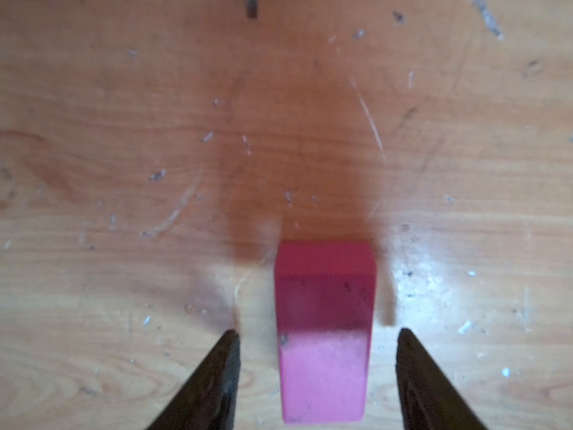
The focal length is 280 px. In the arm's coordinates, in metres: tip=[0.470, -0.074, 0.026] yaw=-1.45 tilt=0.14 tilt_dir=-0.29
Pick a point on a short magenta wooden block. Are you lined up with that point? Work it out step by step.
Short magenta wooden block: at (324, 375)
Where the gripper would land: (318, 343)
Error right in the image ≈ 0.001 m
Error up in the image ≈ -0.003 m
Image right, in the arm's axes = (cos(yaw), sin(yaw)) = (cos(-1.45), sin(-1.45)) = (0.121, -0.993)
Image up, in the arm's axes = (-sin(yaw), cos(yaw)) = (0.993, 0.121)
Move = error right × image right + error up × image up = 0.001 × (0.121, -0.993) + (-0.003) × (0.993, 0.121) = (-0.003, -0.001) m
New position = tip + move = (0.470, -0.074) + (-0.003, -0.001) = (0.467, -0.075) m
Distance to move = √((-0.003)² + (-0.001)²) = 0.003 m
Lined up (within 0.02 m)? 0.003 < 0.02, so yes
